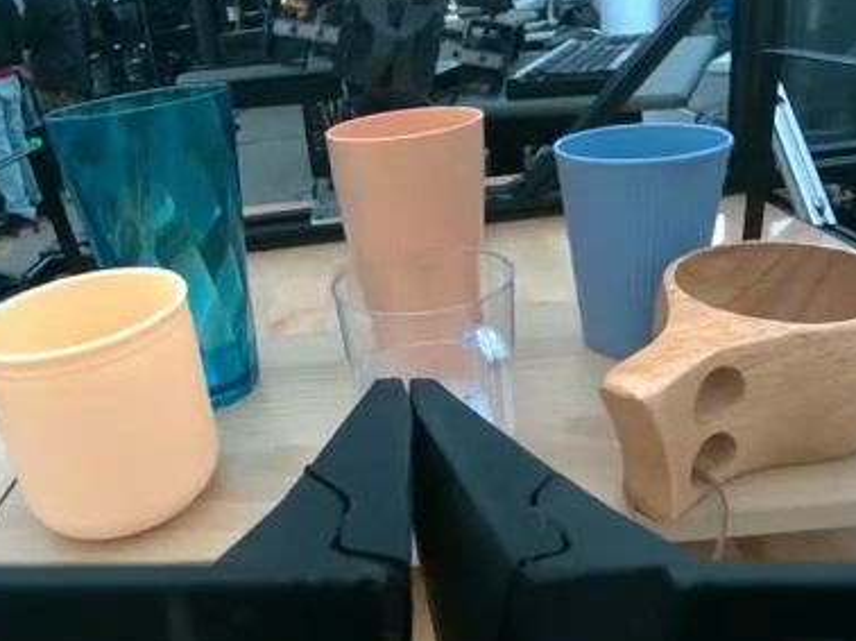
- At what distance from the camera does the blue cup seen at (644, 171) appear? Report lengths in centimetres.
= 32.3
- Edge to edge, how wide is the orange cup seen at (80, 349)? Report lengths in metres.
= 0.079
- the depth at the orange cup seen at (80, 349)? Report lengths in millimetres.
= 256
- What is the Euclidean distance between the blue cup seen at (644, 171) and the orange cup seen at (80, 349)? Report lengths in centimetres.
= 24.6
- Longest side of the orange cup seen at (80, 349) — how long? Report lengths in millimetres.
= 116
